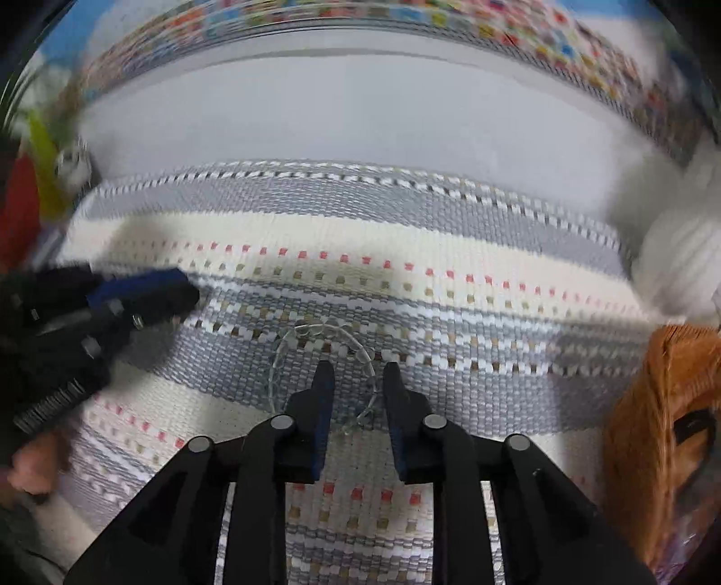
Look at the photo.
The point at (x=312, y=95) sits 0.170 m from the camera.
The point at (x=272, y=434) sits 0.071 m from the camera.
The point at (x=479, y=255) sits 0.165 m from the camera.
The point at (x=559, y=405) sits 0.117 m from the camera.
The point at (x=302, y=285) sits 0.152 m from the camera.
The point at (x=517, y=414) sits 0.116 m from the camera.
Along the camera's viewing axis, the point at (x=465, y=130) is 0.173 m out.
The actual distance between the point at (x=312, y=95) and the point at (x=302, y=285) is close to 0.151 m.
